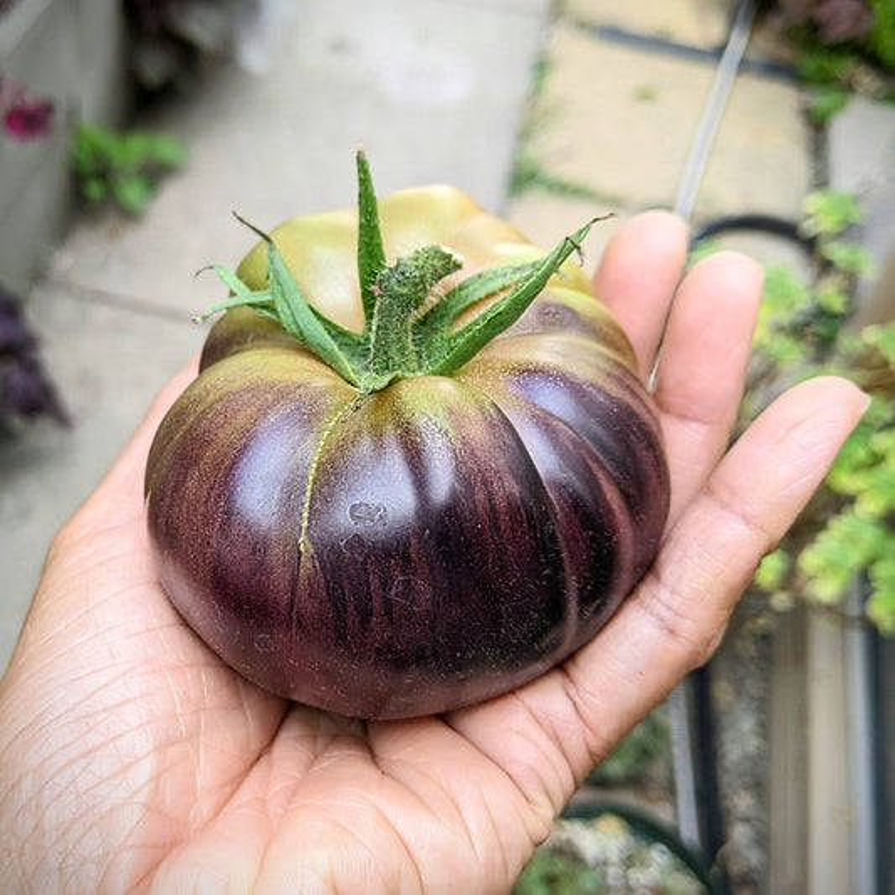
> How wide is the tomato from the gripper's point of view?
It measures about 84 millimetres.
